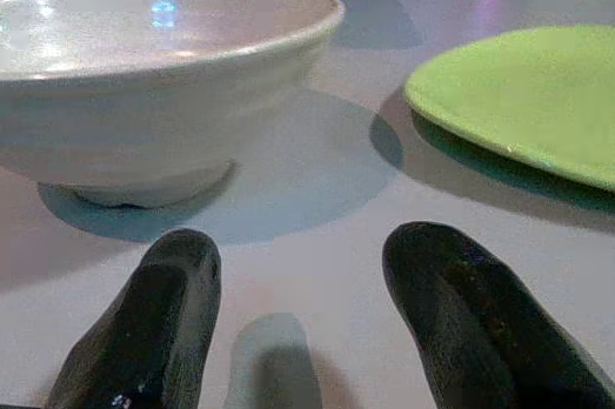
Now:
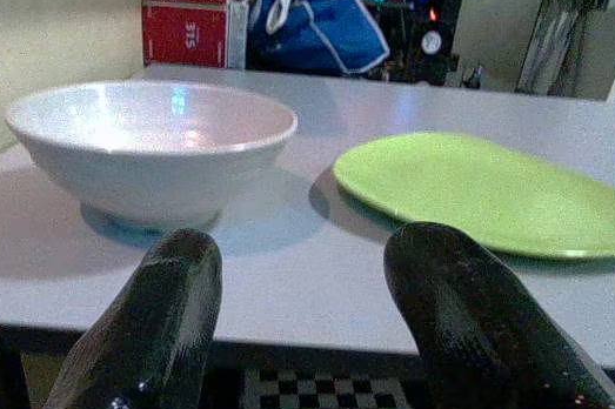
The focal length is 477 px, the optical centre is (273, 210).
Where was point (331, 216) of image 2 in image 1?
[404, 164]
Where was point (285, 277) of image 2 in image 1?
[325, 281]
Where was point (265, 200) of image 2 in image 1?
[301, 143]
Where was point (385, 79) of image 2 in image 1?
out of view
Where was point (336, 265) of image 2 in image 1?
hidden
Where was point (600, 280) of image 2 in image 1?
out of view
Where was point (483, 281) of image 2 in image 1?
on the gripper
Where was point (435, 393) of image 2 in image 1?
on the gripper
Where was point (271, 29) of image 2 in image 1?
out of view
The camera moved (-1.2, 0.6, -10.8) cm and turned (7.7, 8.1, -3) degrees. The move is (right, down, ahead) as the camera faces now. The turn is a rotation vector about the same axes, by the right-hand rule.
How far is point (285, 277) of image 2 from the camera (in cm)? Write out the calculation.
Same point in image 1: (325, 281)
Lens distortion: small
Without the rotation = (325, 281) rotated by (-7.7, -8.1, 3) degrees = (252, 349)
Parallax in y = 349 − 277 = 72 px
Pixels from centre = 349 − 210 = 139 px
Depth = (focal length × move down − pixels from centre × move ahead) ÷ parallax = (477 × 0.6 − 139 × (-10.8)) ÷ 72 = (286.2 − (-1501.2)) ÷ 72 = 1787.4 ÷ 72 = 24.8 cm
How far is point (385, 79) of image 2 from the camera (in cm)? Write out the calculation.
Same point in image 1: out of view, so can't triangulate
Estimated depth ≈ 101.6 cm
